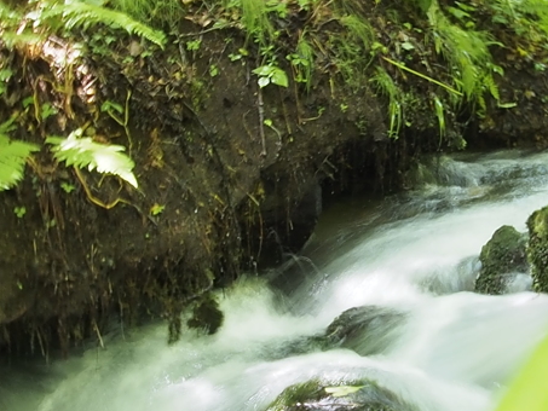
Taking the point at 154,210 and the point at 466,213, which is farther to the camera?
the point at 466,213

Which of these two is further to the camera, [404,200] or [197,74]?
[404,200]

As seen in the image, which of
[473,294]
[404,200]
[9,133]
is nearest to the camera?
[9,133]

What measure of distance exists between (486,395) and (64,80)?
7.25 ft

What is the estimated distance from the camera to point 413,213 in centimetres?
502

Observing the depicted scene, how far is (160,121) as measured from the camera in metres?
3.83

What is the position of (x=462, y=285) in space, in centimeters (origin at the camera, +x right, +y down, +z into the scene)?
(98, 42, 444)

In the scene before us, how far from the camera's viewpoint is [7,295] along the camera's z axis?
3.53 metres

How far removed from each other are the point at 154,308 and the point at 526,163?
260cm

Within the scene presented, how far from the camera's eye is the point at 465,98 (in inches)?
197

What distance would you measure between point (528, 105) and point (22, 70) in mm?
3242

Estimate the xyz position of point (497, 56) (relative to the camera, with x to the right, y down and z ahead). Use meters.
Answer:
(1.40, -0.94, 5.32)

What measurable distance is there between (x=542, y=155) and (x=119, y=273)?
3.01 meters

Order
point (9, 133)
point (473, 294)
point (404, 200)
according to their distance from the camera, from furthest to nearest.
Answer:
point (404, 200), point (473, 294), point (9, 133)

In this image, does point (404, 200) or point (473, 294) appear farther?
point (404, 200)

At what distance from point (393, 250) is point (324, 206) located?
532 mm

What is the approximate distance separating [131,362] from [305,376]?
86cm

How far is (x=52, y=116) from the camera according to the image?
141 inches

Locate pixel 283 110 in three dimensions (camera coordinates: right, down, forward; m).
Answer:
(0.05, -0.45, 4.15)

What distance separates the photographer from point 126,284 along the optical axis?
152 inches

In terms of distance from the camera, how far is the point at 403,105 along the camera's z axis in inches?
182

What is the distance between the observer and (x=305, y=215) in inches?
184

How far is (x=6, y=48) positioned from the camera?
360 cm
